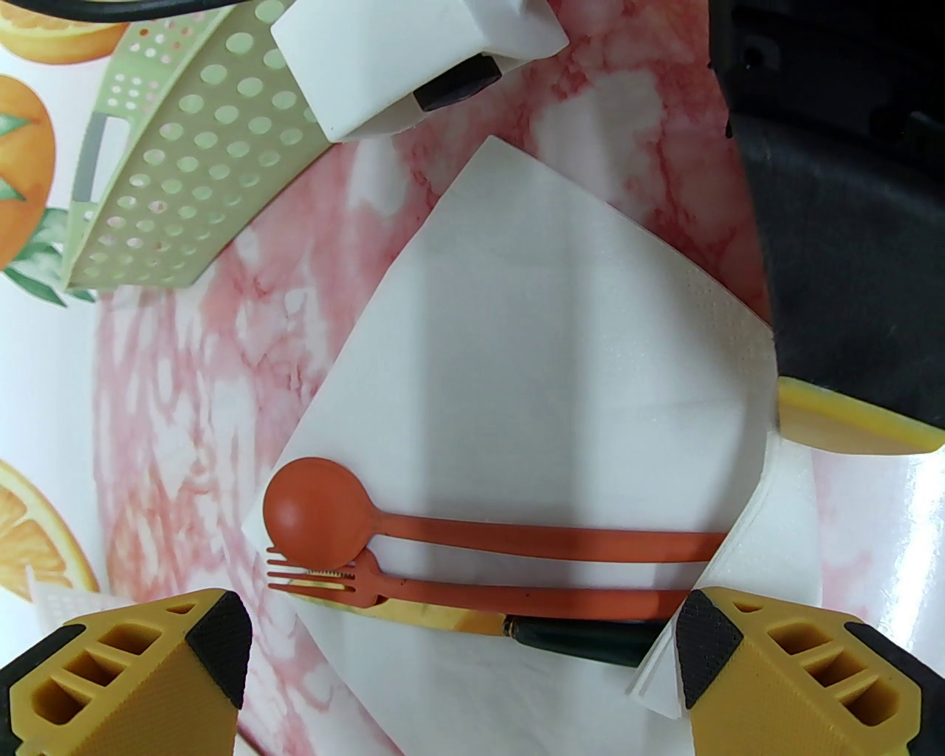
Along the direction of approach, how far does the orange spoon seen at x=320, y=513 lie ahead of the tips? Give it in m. 0.061 m
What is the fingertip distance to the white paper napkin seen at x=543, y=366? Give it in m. 0.070 m
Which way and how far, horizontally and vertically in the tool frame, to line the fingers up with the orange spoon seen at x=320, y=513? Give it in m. 0.039 m left / 0.029 m down
